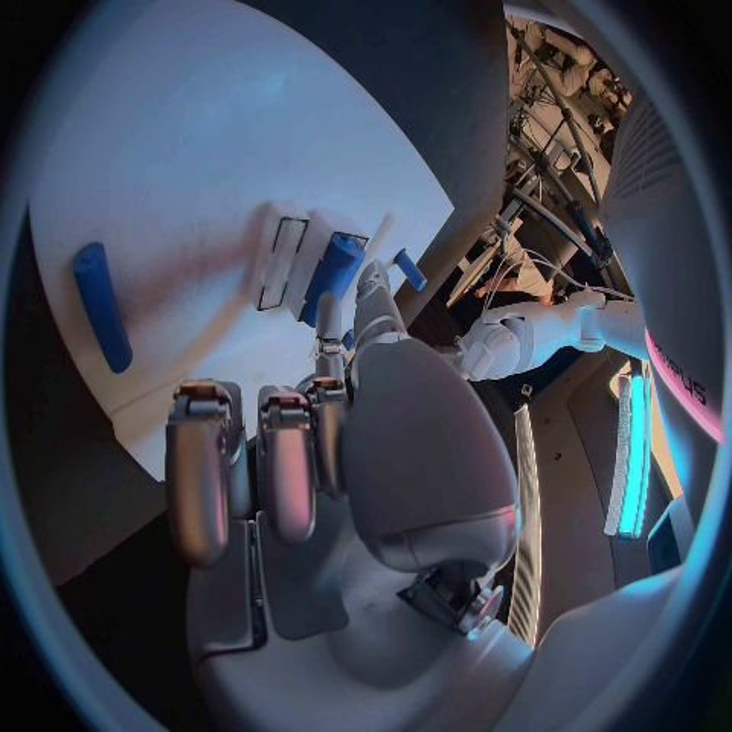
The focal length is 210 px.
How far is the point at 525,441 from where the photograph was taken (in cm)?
212.7

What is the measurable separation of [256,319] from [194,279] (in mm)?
61

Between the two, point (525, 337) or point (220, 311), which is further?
point (525, 337)

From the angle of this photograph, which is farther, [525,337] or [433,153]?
[525,337]

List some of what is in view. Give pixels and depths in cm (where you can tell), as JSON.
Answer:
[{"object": "blue cylinder", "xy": [102, 305]}, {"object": "small blue peg", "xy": [407, 270], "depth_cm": 21.9}, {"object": "block", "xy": [311, 258], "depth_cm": 12.1}]

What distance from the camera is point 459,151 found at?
0.528ft

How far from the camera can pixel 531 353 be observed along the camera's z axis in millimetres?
320

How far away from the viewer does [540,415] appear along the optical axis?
2.094 metres

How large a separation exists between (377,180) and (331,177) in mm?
43

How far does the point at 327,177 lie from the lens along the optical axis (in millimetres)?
99

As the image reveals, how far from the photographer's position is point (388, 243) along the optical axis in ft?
0.650

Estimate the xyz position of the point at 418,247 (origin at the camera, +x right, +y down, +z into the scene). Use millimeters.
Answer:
(82, -134, 265)

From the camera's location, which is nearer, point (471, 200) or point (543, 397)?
point (471, 200)

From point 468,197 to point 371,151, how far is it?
259 mm

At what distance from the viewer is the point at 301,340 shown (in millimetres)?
219

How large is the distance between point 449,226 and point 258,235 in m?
0.319

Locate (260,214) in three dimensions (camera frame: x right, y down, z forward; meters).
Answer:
(-0.052, -0.063, 0.088)

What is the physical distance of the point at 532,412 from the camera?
7.463 feet
